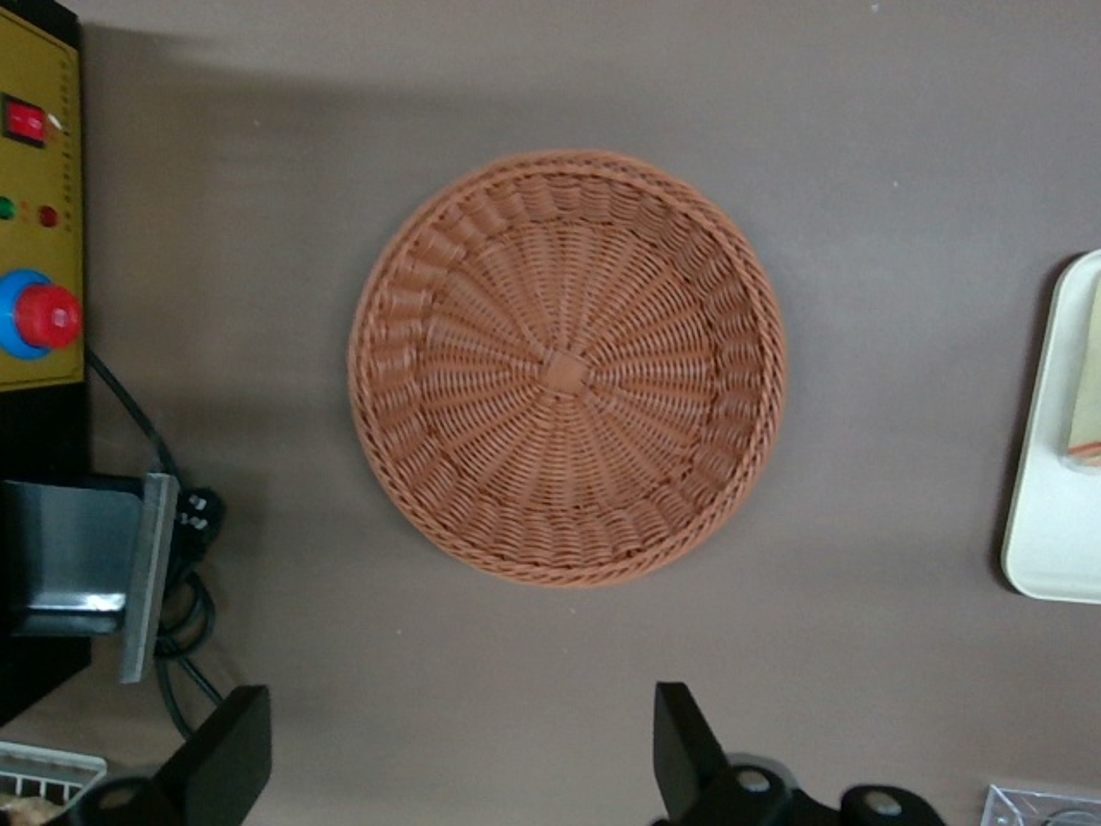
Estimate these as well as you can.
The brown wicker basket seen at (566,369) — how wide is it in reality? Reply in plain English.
I'd estimate 11.5 inches.
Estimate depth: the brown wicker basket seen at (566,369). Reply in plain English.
About 19.2 inches from the camera.
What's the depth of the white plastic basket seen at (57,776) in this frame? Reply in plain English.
Its depth is about 21.3 inches.
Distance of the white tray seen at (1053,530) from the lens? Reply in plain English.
Roughly 20.1 inches from the viewpoint.
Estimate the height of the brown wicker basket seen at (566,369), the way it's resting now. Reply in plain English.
I'd say 2.3 inches.
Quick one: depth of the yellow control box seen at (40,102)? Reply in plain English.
Its depth is about 17.3 inches.
